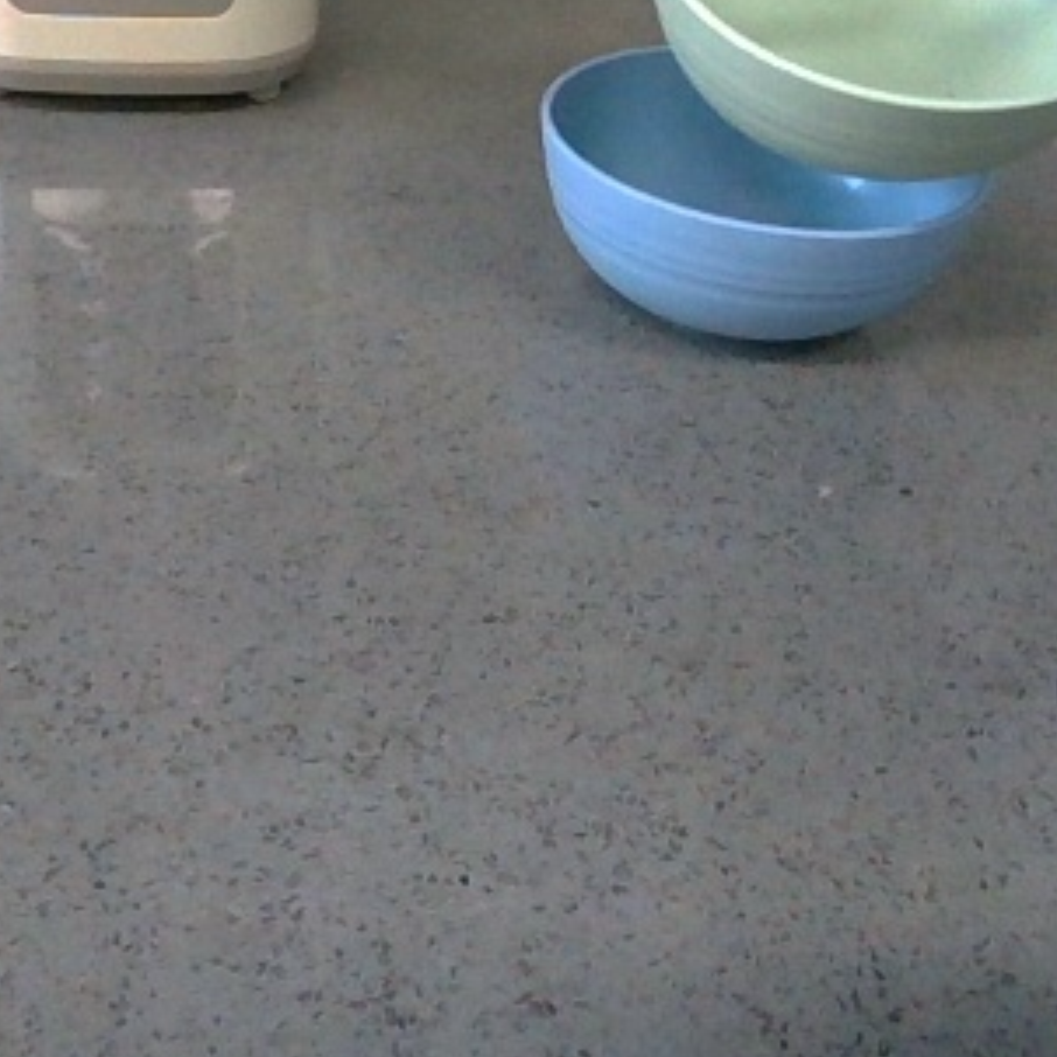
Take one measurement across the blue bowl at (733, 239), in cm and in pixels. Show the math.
Real size ≈ 11.7 cm
Edge pixels: (544, 137), (925, 286)
Apparent size = √((925 - 544)² + (286 - 137)²) = 409 px
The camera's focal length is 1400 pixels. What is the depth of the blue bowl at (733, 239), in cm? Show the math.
Distance from the camera = focal length × real size / apparent size = 1400 × 11.7 / 409 = 40.0 cm
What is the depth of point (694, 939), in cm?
25.9
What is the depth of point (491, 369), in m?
0.415
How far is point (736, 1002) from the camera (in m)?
0.249
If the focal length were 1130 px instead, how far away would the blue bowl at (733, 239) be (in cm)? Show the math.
Distance from the camera = focal length × real size / apparent size = 1130 × 11.7 / 409 = 32.3 cm
